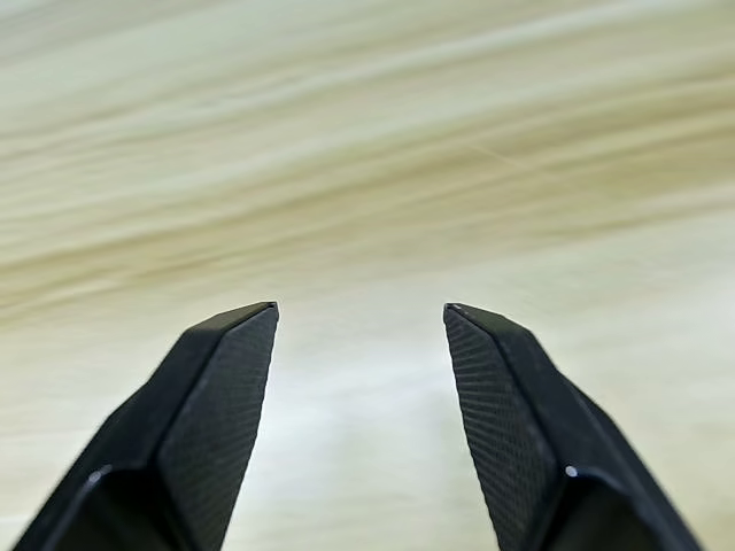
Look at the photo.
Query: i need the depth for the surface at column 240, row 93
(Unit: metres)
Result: Around 0.235 metres
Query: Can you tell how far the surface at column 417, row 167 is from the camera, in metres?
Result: Around 0.180 metres
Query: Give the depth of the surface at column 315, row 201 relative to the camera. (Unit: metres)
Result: Around 0.180 metres
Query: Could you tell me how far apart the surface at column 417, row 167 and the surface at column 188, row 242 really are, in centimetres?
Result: Around 12.4 centimetres
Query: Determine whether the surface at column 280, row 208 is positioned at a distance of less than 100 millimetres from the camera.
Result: Nope
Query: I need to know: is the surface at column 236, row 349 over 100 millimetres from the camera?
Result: Nope
